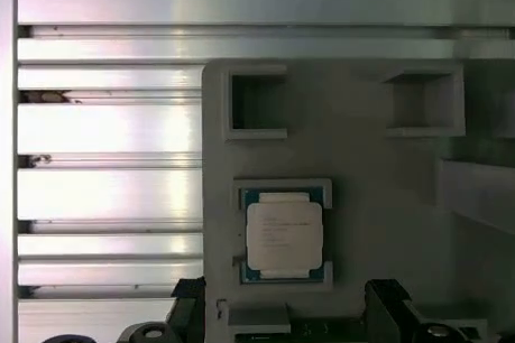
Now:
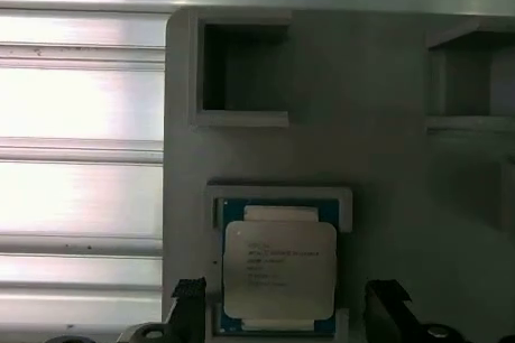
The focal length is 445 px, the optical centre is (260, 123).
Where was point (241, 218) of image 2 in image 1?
[257, 201]
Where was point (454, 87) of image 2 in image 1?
[399, 108]
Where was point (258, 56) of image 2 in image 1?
[264, 91]
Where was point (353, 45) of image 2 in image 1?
[329, 82]
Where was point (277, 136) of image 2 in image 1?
[279, 145]
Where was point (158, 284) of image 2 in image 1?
[201, 252]
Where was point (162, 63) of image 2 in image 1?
[199, 98]
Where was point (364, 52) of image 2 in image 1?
[336, 86]
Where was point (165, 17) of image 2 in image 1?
[201, 67]
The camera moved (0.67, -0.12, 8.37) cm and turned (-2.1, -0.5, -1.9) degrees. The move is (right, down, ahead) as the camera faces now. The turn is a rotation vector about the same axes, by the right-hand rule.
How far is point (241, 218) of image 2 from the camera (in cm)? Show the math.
Same point in image 1: (257, 201)
Lens distortion: small
Corrected for the turn = (257, 201) rotated by (2.1, 0.5, 1.9) degrees = (259, 184)
Parallax in y = 184 - 218 = -34 px
Pixels from centre = 184 - 123 = 61 px
Depth = (focal length * move down - pixels from centre * move ahead) / parallax = (445 * (-0.12) - 61 * 8.37) / (-34) = (-53.4 - 510.57) / (-34) = -563.97 / (-34) = 16.6 cm
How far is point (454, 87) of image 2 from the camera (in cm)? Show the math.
Same point in image 1: (399, 108)
Lens distortion: small
Corrected for the turn = (399, 108) rotated by (2.1, 0.5, 1.9) degrees = (404, 96)
Parallax in x = 404 - 454 = -50 px
Pixels from centre = 404 - 260 = 144 px
Depth = (focal length * move right - pixels from centre * move ahead) / parallax = (445 * 0.67 - 144 * 8.37) / (-50) = (298.15 - 1205.28) / (-50) = -907.13 / (-50) = 18.1 cm
